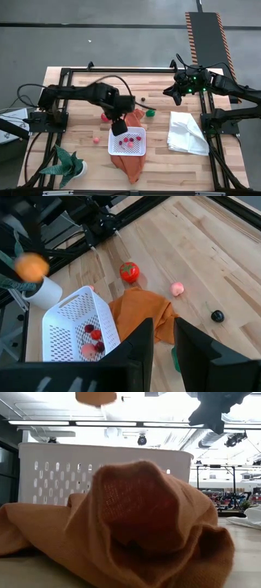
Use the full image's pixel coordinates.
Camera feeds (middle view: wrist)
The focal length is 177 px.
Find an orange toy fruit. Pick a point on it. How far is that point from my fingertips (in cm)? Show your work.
Where the fingertips would meet: pixel (165, 324), depth ≈ 10.9 cm
Orange toy fruit: pixel (31, 265), depth ≈ 25.6 cm
Ahead = object depth − fingertip depth = 25.6 − 10.9 = 14.7 cm
Right of the fingertips ≈ -18.3 cm
Down from the fingertips ≈ -6.0 cm
Distance = √(ahead² + right² + down²) = √(14.7² + (-18.3)² + (-6.0)²) = 24.2 cm
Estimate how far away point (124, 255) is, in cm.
57.5
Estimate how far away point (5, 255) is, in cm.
46.7
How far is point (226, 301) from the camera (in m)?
0.368
